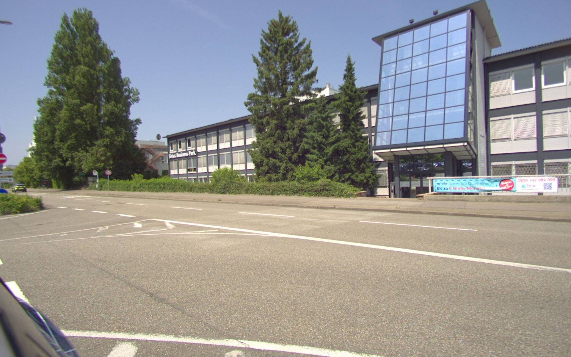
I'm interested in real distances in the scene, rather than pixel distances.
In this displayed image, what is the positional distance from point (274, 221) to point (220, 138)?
38.7m

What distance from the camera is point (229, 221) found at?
1136cm

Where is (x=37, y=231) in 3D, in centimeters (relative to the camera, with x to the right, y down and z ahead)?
(-798, 171, 972)

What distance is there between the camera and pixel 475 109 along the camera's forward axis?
21.1m

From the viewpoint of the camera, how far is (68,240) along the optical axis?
7.93 metres

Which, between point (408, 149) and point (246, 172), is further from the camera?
point (246, 172)

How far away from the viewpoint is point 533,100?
2213 centimetres

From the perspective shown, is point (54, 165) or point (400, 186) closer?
point (400, 186)

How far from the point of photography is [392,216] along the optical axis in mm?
11911

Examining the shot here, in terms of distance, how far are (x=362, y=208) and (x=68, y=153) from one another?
54.8 metres

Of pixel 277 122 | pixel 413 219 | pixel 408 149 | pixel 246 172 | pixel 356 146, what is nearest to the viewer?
pixel 413 219

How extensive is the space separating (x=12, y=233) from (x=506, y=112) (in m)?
30.3

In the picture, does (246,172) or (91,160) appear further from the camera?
(91,160)

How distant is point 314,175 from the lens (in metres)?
21.6

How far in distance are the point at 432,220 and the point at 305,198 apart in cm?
1048

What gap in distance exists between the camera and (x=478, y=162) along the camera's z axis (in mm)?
21368

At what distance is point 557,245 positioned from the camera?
6.24m

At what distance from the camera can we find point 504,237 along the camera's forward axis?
7.12m

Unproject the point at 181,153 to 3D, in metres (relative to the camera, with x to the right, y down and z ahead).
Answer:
(-18.64, -4.34, 55.63)

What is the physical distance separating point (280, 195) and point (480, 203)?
1220cm

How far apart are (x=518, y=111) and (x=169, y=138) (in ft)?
173

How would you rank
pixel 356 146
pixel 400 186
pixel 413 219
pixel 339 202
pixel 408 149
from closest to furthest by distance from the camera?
pixel 413 219, pixel 339 202, pixel 408 149, pixel 400 186, pixel 356 146

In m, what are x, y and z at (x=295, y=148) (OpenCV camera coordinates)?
(1.36, -2.75, 28.76)
